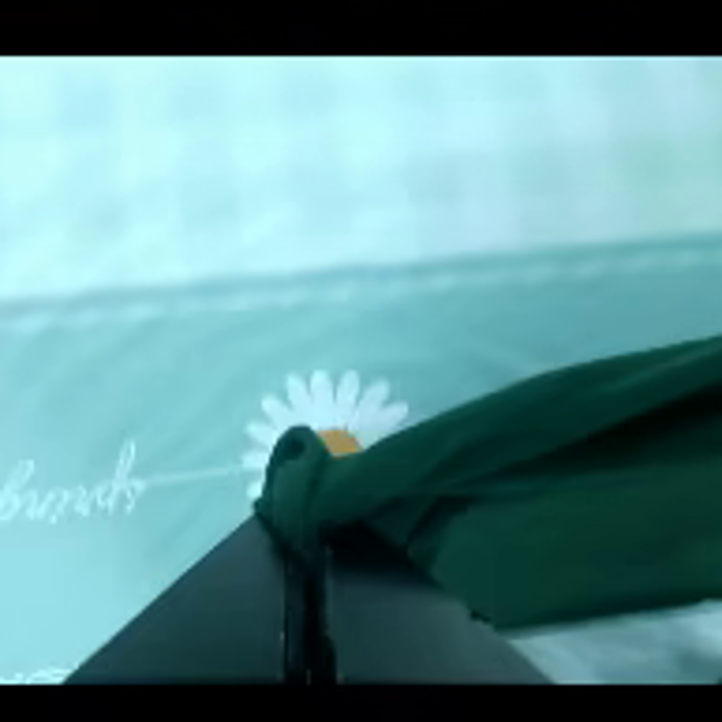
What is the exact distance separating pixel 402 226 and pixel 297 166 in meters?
0.083

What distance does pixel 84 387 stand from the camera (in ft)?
1.866

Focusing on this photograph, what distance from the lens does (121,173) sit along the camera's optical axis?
1.984 ft

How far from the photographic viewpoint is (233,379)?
581 millimetres

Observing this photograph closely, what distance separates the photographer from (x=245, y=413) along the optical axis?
22.72 inches

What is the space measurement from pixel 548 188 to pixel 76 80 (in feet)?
1.102

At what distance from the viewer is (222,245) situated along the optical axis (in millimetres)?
600

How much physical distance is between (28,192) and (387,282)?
0.247 meters

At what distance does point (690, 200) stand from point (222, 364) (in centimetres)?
34.9

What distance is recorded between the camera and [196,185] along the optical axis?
1.996 ft

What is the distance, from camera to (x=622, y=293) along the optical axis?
628 millimetres

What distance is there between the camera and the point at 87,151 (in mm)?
606

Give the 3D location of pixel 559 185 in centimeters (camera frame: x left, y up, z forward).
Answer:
(-13.9, 12.3, 64.0)

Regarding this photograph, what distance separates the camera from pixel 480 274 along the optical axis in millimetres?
619

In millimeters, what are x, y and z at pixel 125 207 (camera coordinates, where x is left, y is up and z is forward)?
(158, 103, 599)

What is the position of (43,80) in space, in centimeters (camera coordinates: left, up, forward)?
(21.8, 19.3, 61.2)

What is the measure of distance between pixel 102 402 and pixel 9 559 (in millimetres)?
113

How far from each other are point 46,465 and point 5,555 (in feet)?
0.198
